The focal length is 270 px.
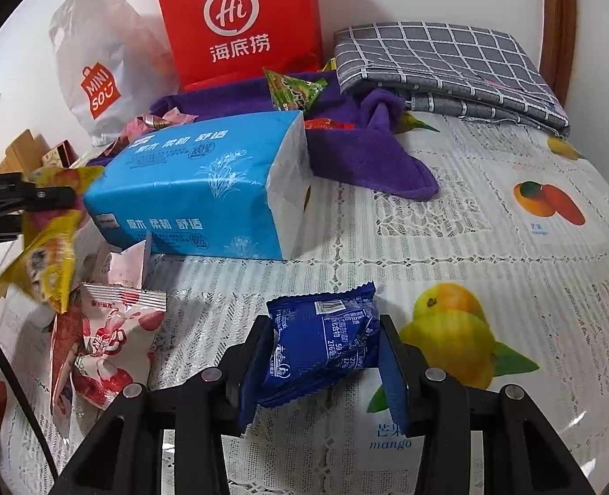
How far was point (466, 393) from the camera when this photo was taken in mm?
59

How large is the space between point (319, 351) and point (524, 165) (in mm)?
263

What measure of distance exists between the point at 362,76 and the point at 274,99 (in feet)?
0.323

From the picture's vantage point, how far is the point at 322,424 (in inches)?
3.69

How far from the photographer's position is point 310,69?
1.105 ft

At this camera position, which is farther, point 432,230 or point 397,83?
point 397,83

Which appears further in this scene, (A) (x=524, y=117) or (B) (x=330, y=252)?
(A) (x=524, y=117)

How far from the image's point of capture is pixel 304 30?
0.290 m

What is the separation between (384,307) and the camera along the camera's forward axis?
128 millimetres

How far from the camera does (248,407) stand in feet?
0.231

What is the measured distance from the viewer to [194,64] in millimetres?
336

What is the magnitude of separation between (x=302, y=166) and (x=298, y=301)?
0.333 feet

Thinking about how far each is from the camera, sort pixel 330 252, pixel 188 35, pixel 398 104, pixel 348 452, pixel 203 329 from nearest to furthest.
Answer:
1. pixel 348 452
2. pixel 203 329
3. pixel 330 252
4. pixel 398 104
5. pixel 188 35

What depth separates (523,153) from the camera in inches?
8.35

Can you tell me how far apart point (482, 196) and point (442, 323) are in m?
0.116

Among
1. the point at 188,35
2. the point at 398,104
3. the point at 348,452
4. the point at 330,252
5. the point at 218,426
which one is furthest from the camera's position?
the point at 188,35

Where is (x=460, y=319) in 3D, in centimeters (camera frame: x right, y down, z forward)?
(7.6, 3.6, 11.5)

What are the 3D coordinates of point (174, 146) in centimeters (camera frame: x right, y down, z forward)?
(-8.4, -6.5, 15.4)

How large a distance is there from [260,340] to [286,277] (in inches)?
2.34

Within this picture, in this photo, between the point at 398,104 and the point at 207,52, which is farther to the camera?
the point at 207,52

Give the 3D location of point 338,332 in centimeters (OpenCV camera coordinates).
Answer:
(1.2, 3.0, 9.5)

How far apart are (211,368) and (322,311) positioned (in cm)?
4.7

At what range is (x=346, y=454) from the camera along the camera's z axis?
0.274 feet
